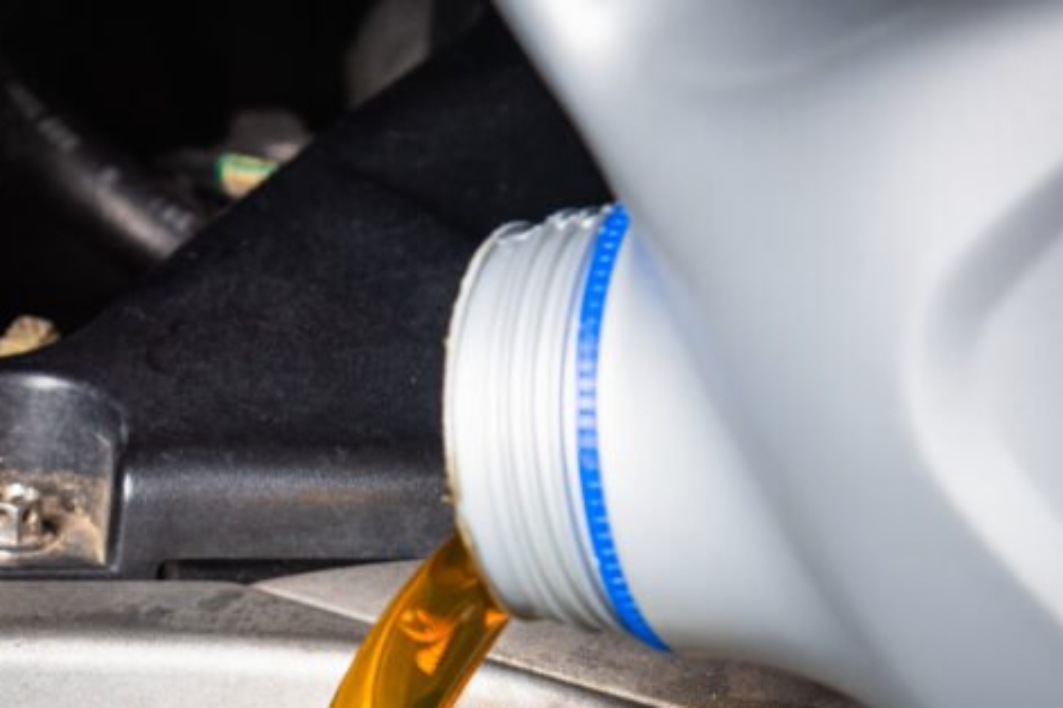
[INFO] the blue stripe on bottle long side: 4.4 cm.
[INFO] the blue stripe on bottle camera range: 39.0 cm.
